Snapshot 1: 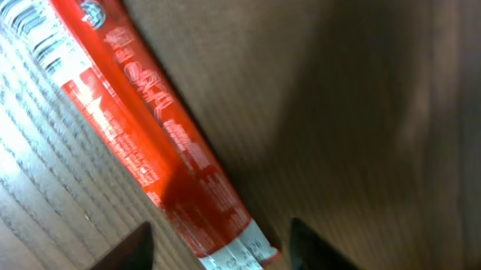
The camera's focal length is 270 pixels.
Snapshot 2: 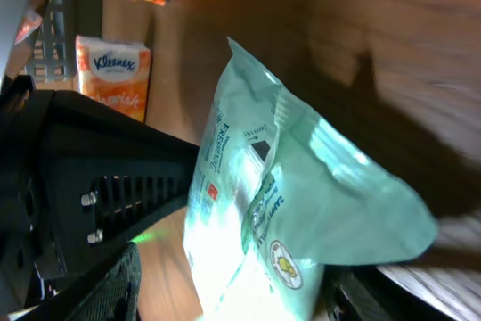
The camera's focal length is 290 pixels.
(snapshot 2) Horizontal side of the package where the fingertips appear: right
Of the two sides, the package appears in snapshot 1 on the left.
